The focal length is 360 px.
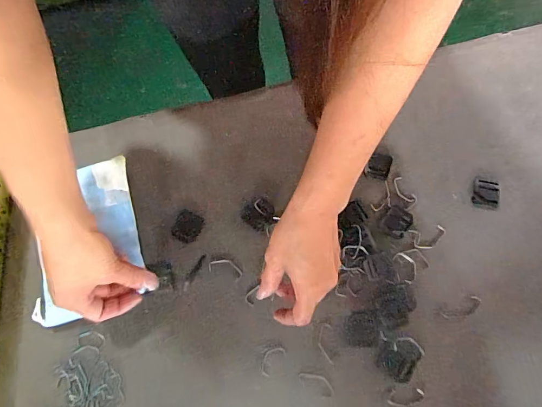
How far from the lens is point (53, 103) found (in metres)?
0.294

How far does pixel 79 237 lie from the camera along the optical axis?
311 mm

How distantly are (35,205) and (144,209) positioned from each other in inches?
6.10

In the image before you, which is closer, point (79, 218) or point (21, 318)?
point (79, 218)

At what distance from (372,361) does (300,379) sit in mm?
77

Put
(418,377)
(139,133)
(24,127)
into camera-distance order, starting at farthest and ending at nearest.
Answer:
1. (139,133)
2. (418,377)
3. (24,127)

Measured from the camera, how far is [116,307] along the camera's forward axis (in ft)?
1.217

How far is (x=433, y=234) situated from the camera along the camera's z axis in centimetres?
40.8

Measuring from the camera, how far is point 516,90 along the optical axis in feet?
1.418

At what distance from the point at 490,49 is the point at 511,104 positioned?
7.5 centimetres

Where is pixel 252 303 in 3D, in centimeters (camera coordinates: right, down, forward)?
(-2.0, 10.9, 41.1)

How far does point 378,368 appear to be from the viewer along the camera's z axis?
1.261 feet

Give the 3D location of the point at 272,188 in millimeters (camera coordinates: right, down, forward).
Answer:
(3, -18, 432)

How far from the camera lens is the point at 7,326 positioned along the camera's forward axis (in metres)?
0.438

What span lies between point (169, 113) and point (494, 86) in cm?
41.4

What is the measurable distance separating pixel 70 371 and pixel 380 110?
417 millimetres

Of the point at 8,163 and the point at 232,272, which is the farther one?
the point at 232,272

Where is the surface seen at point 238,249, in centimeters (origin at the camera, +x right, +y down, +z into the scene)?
(-3.7, 5.2, 42.4)

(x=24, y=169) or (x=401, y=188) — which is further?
(x=401, y=188)

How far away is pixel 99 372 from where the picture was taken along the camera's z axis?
0.416 meters

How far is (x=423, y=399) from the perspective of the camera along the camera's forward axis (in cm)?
37.7

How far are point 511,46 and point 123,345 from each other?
58.6 cm

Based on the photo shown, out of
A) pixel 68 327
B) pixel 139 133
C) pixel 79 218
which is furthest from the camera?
pixel 139 133
